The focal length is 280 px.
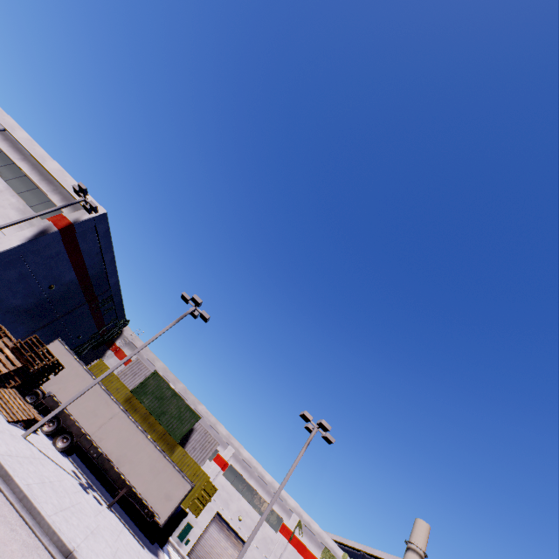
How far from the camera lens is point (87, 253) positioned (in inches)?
931

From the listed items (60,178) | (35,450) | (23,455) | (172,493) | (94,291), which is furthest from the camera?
(94,291)

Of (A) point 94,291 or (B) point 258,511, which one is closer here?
(A) point 94,291

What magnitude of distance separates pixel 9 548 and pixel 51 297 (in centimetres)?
2252

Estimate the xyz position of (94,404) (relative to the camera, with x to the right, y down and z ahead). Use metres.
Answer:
(-13.59, 9.22, 20.56)

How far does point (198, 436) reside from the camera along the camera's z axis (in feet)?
91.0

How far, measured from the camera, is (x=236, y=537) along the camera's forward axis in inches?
1234

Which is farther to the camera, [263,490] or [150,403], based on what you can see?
[263,490]

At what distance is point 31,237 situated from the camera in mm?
18656

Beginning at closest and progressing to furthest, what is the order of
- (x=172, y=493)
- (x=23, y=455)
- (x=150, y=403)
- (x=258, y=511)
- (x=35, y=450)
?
(x=23, y=455) → (x=35, y=450) → (x=172, y=493) → (x=150, y=403) → (x=258, y=511)

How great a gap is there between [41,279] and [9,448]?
16007 millimetres

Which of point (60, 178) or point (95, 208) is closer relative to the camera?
point (95, 208)

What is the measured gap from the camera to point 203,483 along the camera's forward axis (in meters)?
24.0

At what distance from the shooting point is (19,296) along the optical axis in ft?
69.9

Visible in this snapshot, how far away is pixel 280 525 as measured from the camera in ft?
109

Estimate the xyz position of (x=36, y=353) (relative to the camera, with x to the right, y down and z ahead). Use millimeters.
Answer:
(-13218, 4010, 15188)

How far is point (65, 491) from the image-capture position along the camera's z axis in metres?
11.7

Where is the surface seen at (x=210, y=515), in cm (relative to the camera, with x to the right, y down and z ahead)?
(-778, 2647, 3131)

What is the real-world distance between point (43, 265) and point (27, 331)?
8168mm

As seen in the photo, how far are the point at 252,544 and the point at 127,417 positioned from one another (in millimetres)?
23546

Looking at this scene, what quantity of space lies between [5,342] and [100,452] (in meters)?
8.37

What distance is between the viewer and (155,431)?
24844 mm

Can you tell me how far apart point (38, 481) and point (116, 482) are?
8.26 meters
